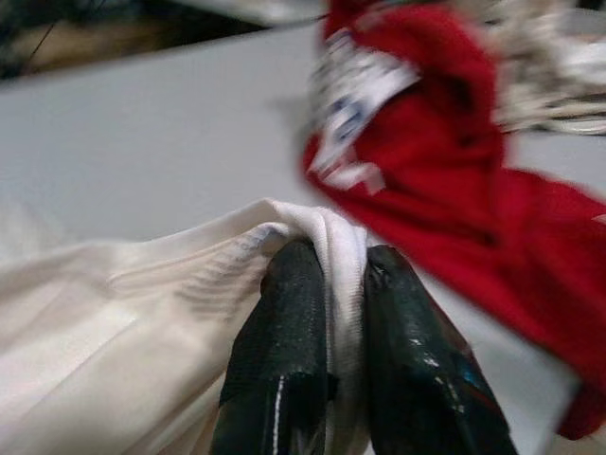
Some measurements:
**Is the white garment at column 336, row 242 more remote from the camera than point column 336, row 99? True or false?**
false

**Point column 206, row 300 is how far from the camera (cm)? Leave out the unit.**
12.0

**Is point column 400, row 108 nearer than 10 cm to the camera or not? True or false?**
false

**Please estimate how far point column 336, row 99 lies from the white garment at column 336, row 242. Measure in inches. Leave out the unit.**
11.1

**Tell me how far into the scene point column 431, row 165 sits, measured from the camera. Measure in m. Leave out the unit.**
0.325

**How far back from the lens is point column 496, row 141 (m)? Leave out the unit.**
0.347

